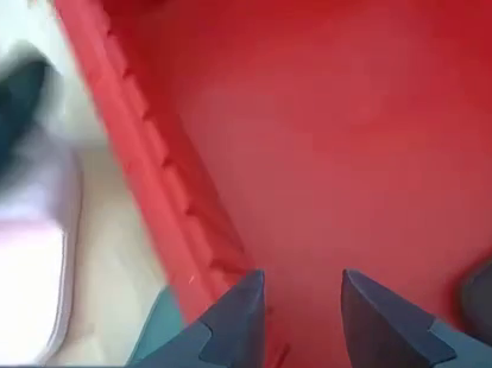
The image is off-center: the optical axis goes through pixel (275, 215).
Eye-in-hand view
Operator: From the spot where the gripper fingertips meet, where is the pale pink slide? I want three numbers in centimetres, along the camera axes x right, y down, z forward.
Robot: (-24.9, -1.0, 25.6)
